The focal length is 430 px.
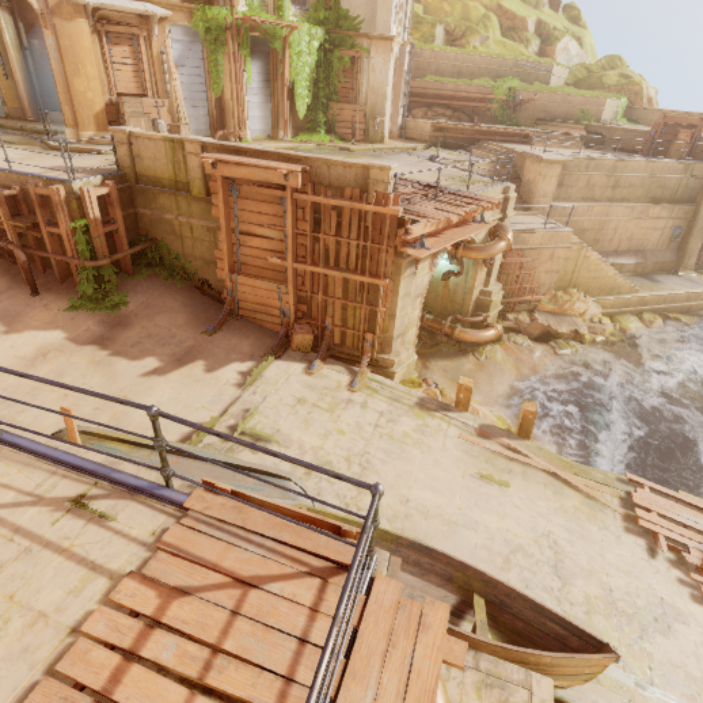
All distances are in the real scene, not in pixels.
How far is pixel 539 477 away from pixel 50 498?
1023 centimetres

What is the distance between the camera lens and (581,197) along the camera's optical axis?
20.6 meters

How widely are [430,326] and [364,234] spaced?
294 inches

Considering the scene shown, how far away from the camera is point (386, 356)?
12.6 metres

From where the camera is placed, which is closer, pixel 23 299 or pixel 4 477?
pixel 4 477

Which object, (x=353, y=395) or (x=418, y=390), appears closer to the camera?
(x=353, y=395)

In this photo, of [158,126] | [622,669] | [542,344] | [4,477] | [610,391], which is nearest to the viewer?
[4,477]

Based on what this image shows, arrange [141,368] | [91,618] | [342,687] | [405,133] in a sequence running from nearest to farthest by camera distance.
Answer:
[342,687] < [91,618] < [141,368] < [405,133]

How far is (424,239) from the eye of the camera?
10725 millimetres

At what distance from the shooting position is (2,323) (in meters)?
11.5

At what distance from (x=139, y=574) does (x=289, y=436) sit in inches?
260

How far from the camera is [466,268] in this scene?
53.8 feet

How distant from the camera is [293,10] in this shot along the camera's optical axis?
18.2m

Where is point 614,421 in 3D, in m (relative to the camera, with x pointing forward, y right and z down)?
(16.00, 9.93, 2.61)

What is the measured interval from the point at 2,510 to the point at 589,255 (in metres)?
21.2

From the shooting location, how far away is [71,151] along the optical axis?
14.8m

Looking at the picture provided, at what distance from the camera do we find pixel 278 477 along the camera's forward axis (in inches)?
306

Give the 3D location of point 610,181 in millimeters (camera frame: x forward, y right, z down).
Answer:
(20482, 12781, -8418)

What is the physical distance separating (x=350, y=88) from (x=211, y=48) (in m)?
6.75

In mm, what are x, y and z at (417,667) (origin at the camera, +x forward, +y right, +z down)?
(3045, 461, 2156)

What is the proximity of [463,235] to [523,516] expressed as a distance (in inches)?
289

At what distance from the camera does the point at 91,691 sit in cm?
294

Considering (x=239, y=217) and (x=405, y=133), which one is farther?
(x=405, y=133)
